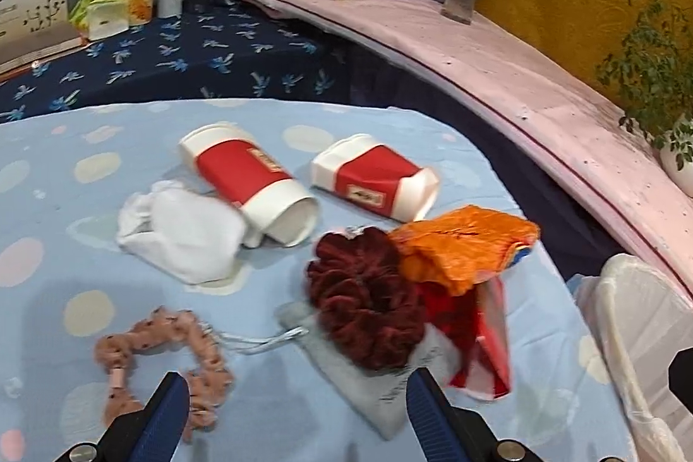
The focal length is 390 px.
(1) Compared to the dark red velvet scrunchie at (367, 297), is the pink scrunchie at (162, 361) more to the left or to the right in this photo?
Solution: left
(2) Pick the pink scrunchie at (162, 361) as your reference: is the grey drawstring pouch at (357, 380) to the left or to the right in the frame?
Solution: right
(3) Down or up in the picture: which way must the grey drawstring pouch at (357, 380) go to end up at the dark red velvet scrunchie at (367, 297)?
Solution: up
